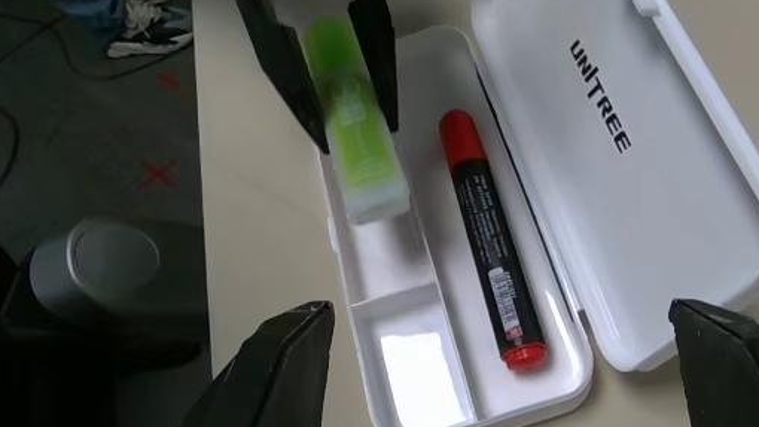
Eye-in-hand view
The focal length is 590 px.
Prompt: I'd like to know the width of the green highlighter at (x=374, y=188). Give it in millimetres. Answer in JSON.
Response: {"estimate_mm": 22}

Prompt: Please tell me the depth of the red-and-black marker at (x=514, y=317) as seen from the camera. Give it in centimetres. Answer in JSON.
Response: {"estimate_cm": 22.0}

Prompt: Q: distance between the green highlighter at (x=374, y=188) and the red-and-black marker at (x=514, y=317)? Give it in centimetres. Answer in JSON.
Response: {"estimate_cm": 7.1}

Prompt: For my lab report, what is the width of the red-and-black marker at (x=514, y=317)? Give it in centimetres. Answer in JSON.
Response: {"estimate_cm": 1.6}

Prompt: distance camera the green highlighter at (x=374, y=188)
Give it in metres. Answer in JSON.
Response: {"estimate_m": 0.217}

